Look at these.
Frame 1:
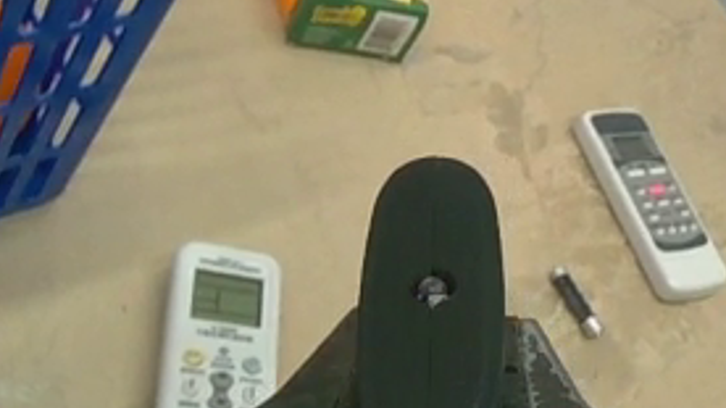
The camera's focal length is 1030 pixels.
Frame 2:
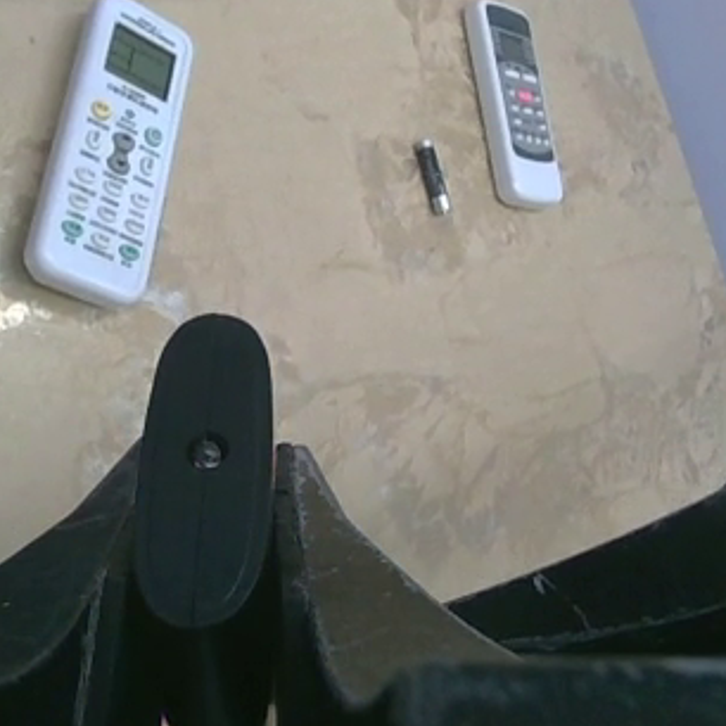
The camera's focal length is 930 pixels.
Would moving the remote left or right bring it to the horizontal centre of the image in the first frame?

Left

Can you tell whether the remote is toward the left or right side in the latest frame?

Left

